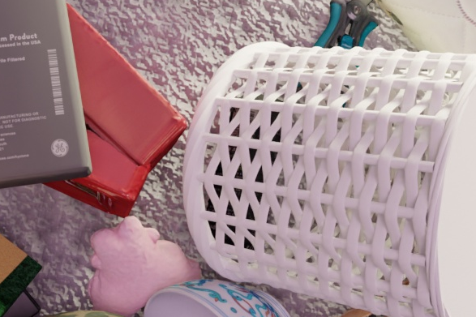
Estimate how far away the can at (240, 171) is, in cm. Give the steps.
Opposite edges: (278, 98), (245, 248)
Physical span ~ 13.0 cm
Span in pixels = sqrt((278 - 245)**2 + (248 - 98)**2) = 154 px
Focal length ~ 740 px
Depth = focal length * physical span / span in pixels = 740 * 13.0 / 154 = 62.5 cm
